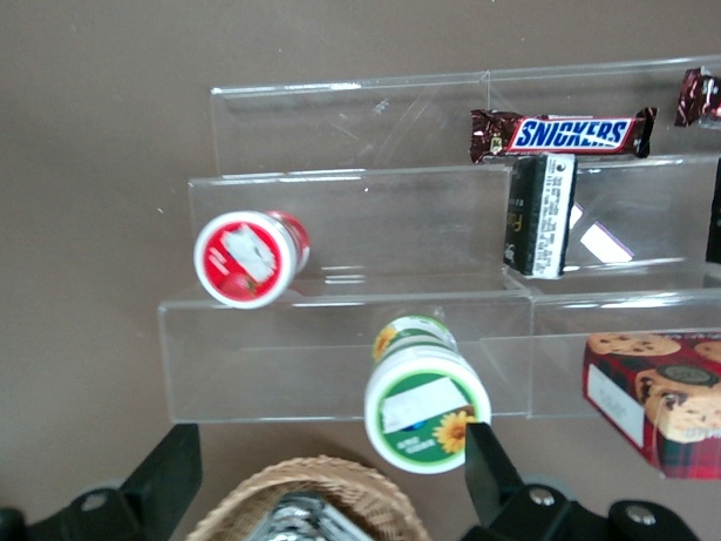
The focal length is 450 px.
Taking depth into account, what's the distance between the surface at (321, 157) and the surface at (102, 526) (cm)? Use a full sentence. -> The vector from the surface at (321, 157) to the surface at (102, 526) has a length of 35.8 cm.
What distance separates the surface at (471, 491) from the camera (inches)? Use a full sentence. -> Measured from the camera, the surface at (471, 491) is 5.0 in away.
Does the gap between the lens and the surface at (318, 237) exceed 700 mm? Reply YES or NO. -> NO
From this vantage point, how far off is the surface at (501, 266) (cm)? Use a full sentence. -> The camera is separated from the surface at (501, 266) by 34.7 cm.
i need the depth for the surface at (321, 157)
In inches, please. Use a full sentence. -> The z-distance from the camera to the surface at (321, 157) is 16.2 in.
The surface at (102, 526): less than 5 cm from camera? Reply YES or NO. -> NO
